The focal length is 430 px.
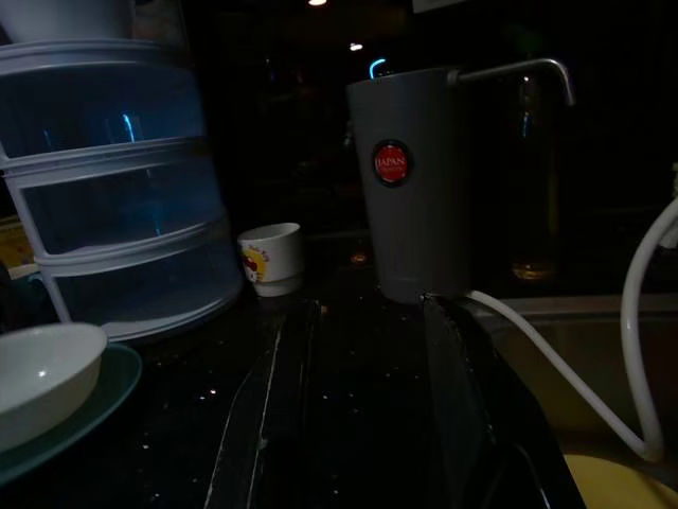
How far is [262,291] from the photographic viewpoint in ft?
1.77

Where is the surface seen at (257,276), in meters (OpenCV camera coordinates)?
(-0.101, 0.036, 0.531)

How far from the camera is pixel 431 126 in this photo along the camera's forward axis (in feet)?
1.30

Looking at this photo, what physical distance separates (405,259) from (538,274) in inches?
6.21

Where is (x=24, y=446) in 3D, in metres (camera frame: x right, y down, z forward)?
(-0.223, 0.142, 0.302)

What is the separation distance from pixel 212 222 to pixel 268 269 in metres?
0.09

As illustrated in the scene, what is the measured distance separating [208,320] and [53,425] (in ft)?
0.64

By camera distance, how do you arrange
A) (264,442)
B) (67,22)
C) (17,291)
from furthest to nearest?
(17,291) → (67,22) → (264,442)

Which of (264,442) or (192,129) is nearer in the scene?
(264,442)

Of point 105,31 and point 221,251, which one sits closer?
point 105,31

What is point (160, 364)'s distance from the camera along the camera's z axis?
16.17 inches

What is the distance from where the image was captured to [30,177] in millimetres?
437

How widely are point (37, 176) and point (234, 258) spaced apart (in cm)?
22.5

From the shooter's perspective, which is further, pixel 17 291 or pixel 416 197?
pixel 17 291

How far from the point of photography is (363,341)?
1.295 feet

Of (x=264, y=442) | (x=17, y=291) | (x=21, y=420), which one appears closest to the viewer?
(x=264, y=442)

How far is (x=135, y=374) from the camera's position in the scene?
35.8 centimetres

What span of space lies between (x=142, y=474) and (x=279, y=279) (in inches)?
11.31

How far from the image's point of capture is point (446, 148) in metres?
0.41

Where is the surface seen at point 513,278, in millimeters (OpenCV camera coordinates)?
(198, 36, 488)

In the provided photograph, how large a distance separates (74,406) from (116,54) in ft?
1.09

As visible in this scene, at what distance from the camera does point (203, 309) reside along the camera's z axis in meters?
0.49

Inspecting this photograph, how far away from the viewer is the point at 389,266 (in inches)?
18.53
